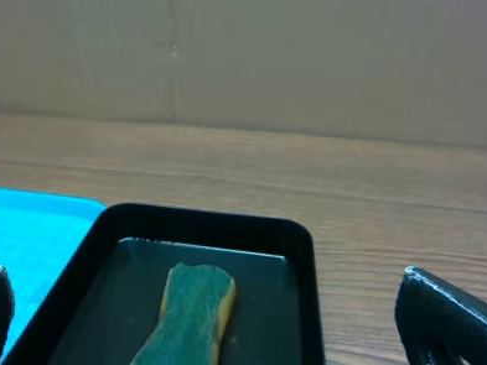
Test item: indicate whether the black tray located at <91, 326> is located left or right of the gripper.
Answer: left
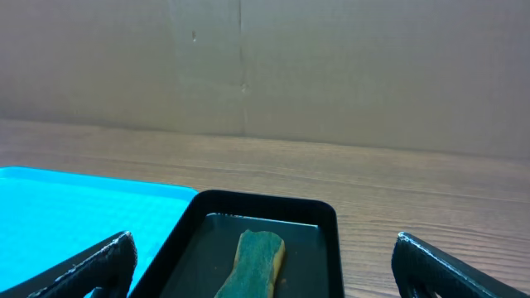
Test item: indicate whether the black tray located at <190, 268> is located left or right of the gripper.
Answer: left
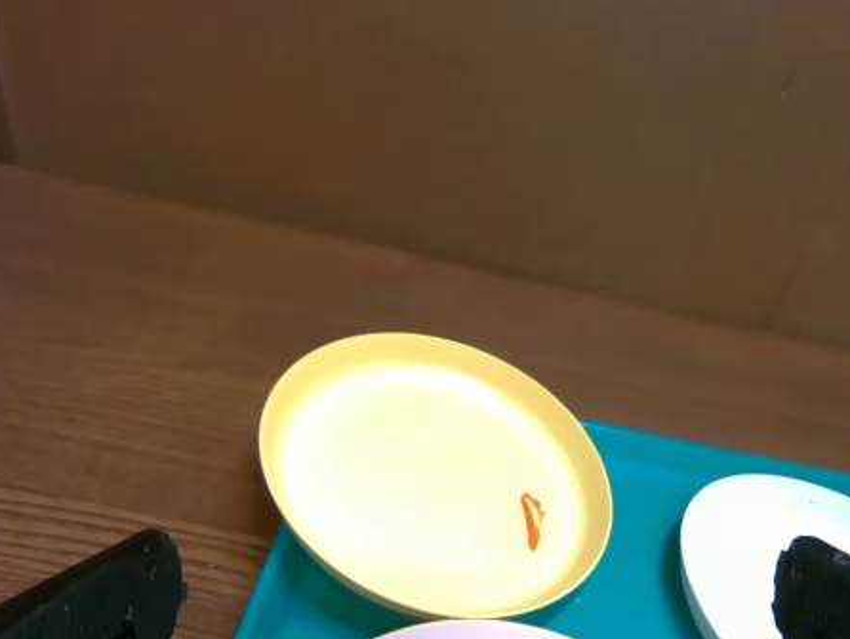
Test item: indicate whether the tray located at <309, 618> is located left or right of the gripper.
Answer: left
